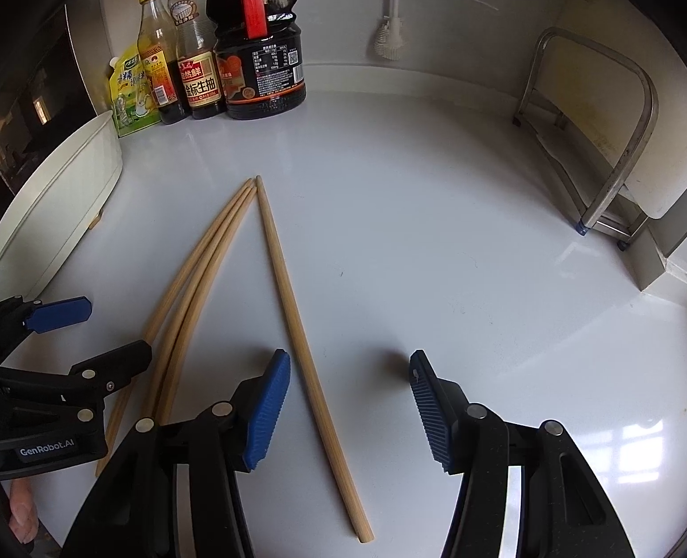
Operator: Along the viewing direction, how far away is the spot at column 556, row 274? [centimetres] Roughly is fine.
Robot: Approximately 15 centimetres.
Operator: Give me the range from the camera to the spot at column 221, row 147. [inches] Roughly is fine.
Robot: Around 9 inches.
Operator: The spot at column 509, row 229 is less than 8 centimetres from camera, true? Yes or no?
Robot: No.
